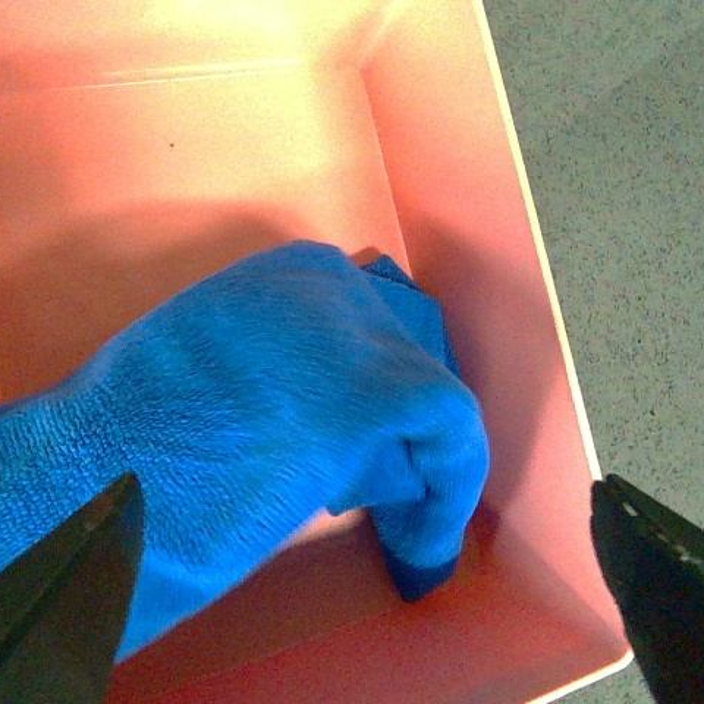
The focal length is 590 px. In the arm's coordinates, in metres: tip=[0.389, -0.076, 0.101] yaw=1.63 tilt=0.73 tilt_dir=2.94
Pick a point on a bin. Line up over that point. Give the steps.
Bin: at (453, 192)
Spot straight below the gripper: (272, 478)
Gap right in the picture ~ 0.092 m
Gap up in the picture ~ 0.129 m
Picture right, in the arm's axes = (cos(yaw), sin(yaw)) = (cos(1.63), sin(1.63)) = (-0.059, 0.998)
Picture up, in the arm's axes = (-sin(yaw), cos(yaw)) = (-0.998, -0.059)
Move = gap right * picture right + gap up * picture up = 0.092 * (-0.059, 0.998) + 0.129 * (-0.998, -0.059) = (-0.134, 0.084) m
Goal = tip + move = (0.389, -0.076) + (-0.134, 0.084) = (0.255, 0.008) m
Distance to move = sqrt((-0.134)**2 + 0.084**2) = 0.158 m
Lined up already (within 0.02 m)? 0.158 >= 0.02, so no
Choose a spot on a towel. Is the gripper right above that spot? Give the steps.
Towel: at (236, 424)
Spot straight below the gripper: (272, 478)
Gap right in the picture ~ -0.011 m
Gap up in the picture ~ 0.016 m
Picture right, in the arm's axes = (cos(yaw), sin(yaw)) = (cos(1.63), sin(1.63)) = (-0.059, 0.998)
Picture up, in the arm's axes = (-sin(yaw), cos(yaw)) = (-0.998, -0.059)
Move = gap right * picture right + gap up * picture up = -0.011 * (-0.059, 0.998) + 0.016 * (-0.998, -0.059) = (-0.015, -0.012) m
Goal = tip + move = (0.389, -0.076) + (-0.015, -0.012) = (0.374, -0.088) m
Distance to move = sqrt((-0.015)**2 + (-0.012)**2) = 0.019 m
Lined up (within 0.02 m)? 0.019 < 0.02, so yes
